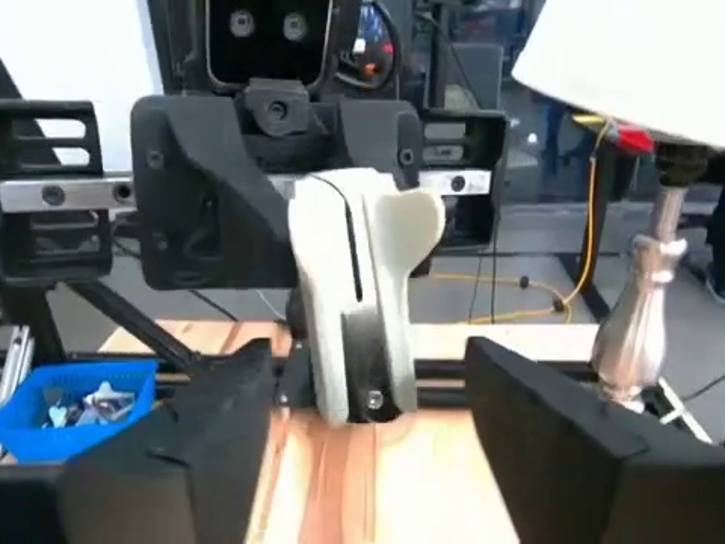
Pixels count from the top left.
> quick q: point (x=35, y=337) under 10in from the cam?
Nope.
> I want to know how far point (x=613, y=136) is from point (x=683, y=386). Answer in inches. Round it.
40in.
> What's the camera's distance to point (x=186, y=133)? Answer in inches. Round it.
5in.
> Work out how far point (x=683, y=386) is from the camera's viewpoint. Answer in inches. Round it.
74in.
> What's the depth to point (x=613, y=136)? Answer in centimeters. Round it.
211cm.
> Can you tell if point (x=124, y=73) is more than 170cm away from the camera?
Yep.
